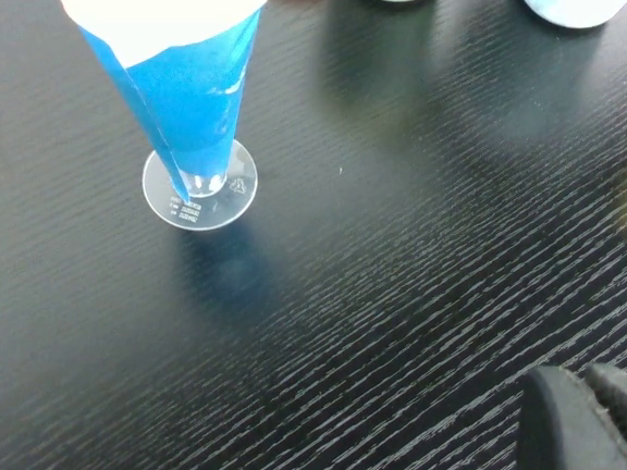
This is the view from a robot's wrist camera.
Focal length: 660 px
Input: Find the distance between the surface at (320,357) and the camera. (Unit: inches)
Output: 11.0 in.
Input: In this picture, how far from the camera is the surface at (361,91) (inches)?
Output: 13.5 in.
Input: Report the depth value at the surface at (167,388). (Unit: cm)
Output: 26.9 cm.
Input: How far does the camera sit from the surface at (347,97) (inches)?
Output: 13.4 in.
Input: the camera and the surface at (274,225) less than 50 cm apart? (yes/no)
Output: Yes.
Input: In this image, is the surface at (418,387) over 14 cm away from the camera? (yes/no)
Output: Yes.
